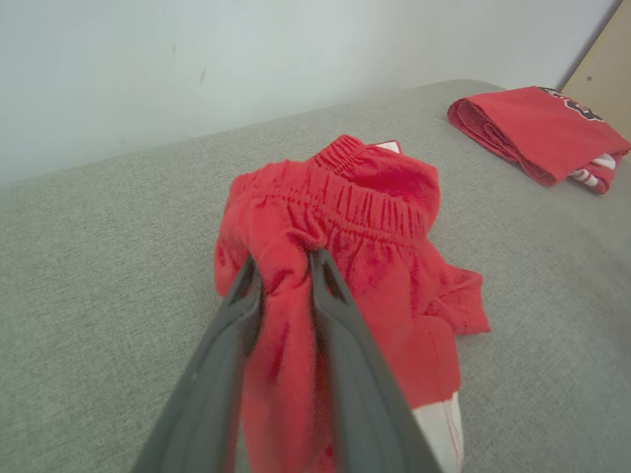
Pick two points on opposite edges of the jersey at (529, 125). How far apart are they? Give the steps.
True size ~ 16.3 cm
Opposite edges: (478, 94), (614, 176)
Apparent size = sqrt((614 - 478)**2 + (176 - 94)**2) = 159 px
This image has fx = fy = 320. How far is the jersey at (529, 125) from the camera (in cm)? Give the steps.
Depth = focal length * true size / apparent size = 320 * 16.3 / 159 = 32.8 cm
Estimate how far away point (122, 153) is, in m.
0.42
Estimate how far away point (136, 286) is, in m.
0.20
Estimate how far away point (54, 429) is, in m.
0.14
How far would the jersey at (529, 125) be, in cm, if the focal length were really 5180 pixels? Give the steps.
Depth = focal length * true size / apparent size = 5180 * 16.3 / 159 = 531.0 cm
